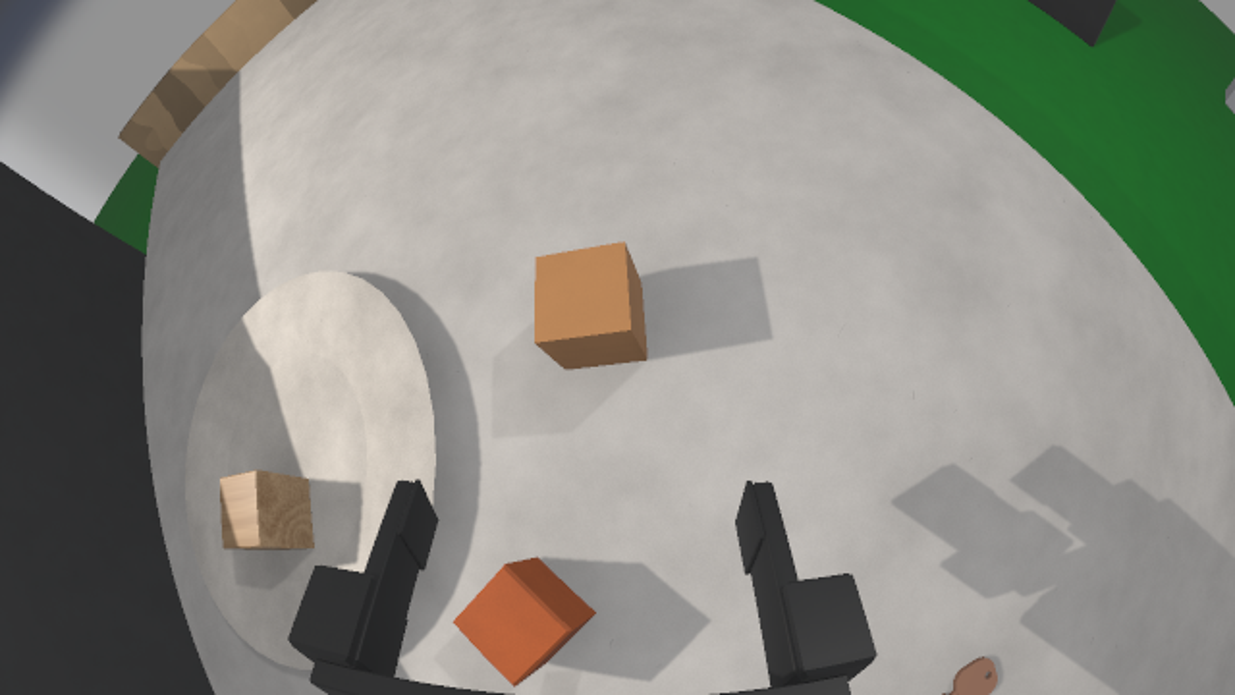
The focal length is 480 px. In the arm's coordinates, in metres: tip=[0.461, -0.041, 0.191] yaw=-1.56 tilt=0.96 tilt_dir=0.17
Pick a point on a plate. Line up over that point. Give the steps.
Plate: pixel (317, 421)
Going straight down, the gripper lands at: (645, 506)
Gap right in the picture ≈ -0.202 m
Gap up in the picture ≈ 0.041 m
Picture right, in the arm's axes = (cos(yaw), sin(yaw)) = (cos(-1.56), sin(-1.56)) = (0.011, -1.000)
Picture up, in the arm's axes = (-sin(yaw), cos(yaw)) = (1.000, 0.011)
Move = gap right × picture right + gap up × picture up = -0.202 × (0.011, -1.000) + 0.041 × (1.000, 0.011) = (0.039, 0.202) m
New position = tip + move = (0.461, -0.041) + (0.039, 0.202) = (0.500, 0.161) m
Distance to move = √(0.039² + 0.202²) = 0.206 m
Lined up before the move (within 0.02 m)? 0.206 ≥ 0.02, so no
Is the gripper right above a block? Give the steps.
Block: pixel (265, 512)
Going straight down, the gripper lands at: (645, 506)
Gap right in the picture ≈ -0.199 m
Gap up in the picture ≈ -0.018 m
Picture right, in the arm's axes = (cos(yaw), sin(yaw)) = (cos(-1.56), sin(-1.56)) = (0.011, -1.000)
Picture up, in the arm's axes = (-sin(yaw), cos(yaw)) = (1.000, 0.011)
Move = gap right × picture right + gap up × picture up = -0.199 × (0.011, -1.000) + (-0.018) × (1.000, 0.011) = (-0.020, 0.199) m
New position = tip + move = (0.461, -0.041) + (-0.020, 0.199) = (0.441, 0.158) m
Distance to move = √((-0.020)² + 0.199²) = 0.200 m
Lined up (within 0.02 m)? 0.200 ≥ 0.02, so no
